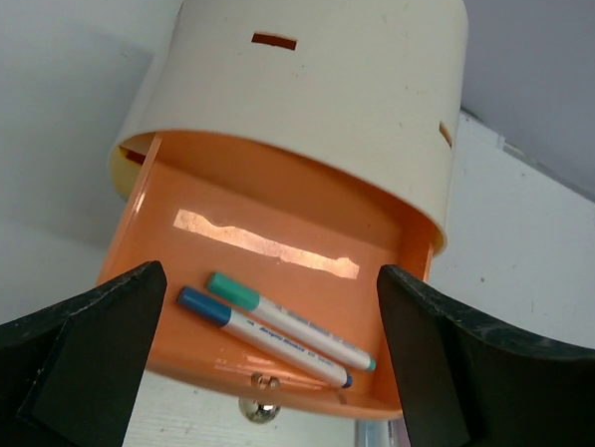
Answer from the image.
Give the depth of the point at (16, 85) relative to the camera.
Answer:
Approximately 350 mm
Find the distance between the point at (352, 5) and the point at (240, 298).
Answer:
Approximately 169 mm
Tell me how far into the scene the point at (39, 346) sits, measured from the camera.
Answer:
Approximately 75 mm
